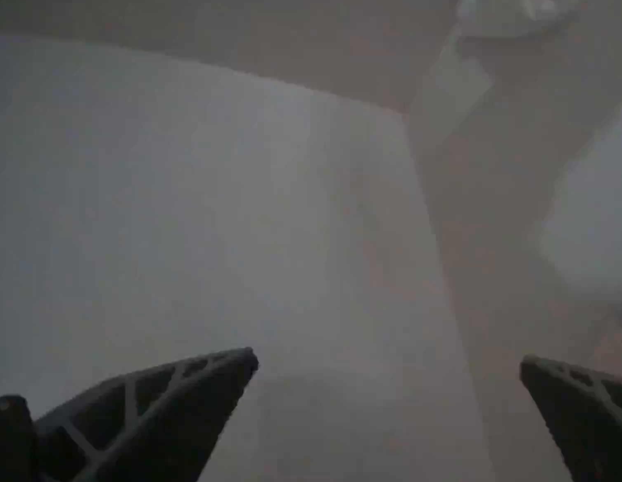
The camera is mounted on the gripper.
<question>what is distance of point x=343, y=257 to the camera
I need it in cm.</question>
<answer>51.2 centimeters.</answer>
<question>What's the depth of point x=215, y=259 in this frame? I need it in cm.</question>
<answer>45.8 centimeters.</answer>
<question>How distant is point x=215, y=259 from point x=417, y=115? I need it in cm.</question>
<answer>43.6 centimeters.</answer>
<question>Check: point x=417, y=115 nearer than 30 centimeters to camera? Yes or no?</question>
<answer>No.</answer>
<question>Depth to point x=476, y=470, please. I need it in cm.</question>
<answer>41.0 centimeters.</answer>
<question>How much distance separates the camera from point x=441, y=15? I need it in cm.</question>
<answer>56.9 centimeters.</answer>
